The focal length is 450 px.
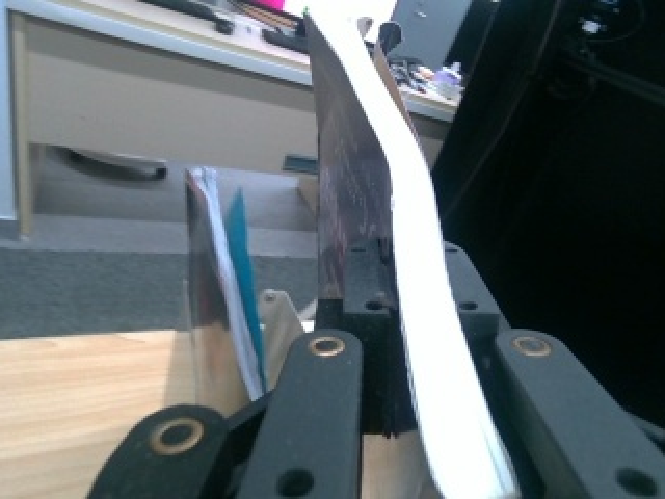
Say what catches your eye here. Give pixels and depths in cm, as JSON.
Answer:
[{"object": "rack", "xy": [271, 312], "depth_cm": 43.1}]

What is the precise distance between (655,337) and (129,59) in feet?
5.348

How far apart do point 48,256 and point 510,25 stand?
1.664 m

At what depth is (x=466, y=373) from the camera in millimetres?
66

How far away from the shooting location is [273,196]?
2.234 meters

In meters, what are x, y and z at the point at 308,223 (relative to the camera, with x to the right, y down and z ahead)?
(-0.110, -0.123, 2.130)

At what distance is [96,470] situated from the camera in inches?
15.45

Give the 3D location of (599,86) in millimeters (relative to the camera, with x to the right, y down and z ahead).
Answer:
(855, -523, 1391)

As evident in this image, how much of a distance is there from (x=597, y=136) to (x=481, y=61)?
44.7cm

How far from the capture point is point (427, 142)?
1.855 m

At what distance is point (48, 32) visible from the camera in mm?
1185

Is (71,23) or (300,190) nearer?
(71,23)

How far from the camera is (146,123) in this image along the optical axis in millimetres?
1418

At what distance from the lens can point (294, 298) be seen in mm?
1642

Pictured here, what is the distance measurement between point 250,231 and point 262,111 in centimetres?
56.0

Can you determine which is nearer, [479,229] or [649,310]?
[649,310]

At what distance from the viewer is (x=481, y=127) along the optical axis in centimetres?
155.4

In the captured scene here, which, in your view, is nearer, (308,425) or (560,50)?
(308,425)
